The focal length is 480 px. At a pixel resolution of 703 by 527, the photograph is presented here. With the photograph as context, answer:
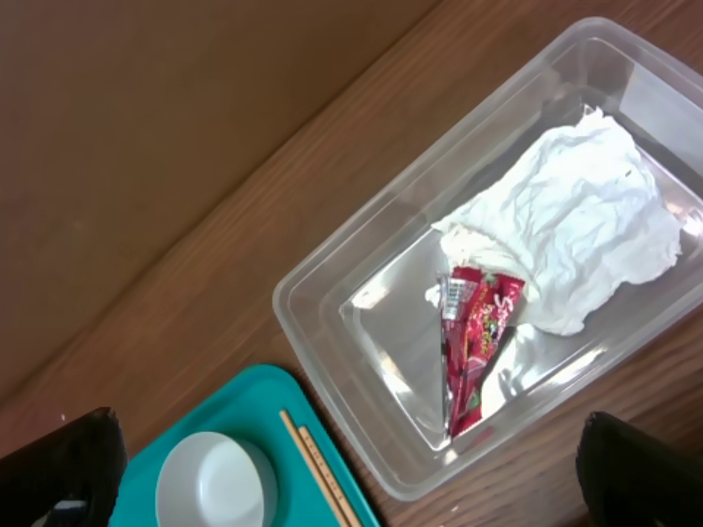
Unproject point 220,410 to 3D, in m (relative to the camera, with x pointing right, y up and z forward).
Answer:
(-0.137, -0.154, 0.497)

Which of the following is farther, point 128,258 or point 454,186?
point 128,258

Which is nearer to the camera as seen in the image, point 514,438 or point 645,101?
point 645,101

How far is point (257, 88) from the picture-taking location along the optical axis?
452mm

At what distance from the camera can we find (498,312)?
1.171ft

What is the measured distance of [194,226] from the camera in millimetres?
561

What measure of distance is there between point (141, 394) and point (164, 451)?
75 mm

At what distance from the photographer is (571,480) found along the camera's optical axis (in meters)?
0.366

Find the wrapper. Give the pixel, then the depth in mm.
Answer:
(479, 337), 360 mm

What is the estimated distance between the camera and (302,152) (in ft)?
1.714

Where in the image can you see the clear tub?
[322, 316]

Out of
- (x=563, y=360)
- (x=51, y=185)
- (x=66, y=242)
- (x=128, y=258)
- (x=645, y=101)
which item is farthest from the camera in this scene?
(x=128, y=258)

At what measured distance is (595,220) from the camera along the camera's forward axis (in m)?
0.367

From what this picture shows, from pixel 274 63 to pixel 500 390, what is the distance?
1.168 feet

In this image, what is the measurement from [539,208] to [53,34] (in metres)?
0.381

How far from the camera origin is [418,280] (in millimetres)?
445

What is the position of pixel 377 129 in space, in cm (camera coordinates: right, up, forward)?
(2.7, 13.9, 49.2)

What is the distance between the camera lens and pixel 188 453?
465 mm

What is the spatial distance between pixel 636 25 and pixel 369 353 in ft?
1.229
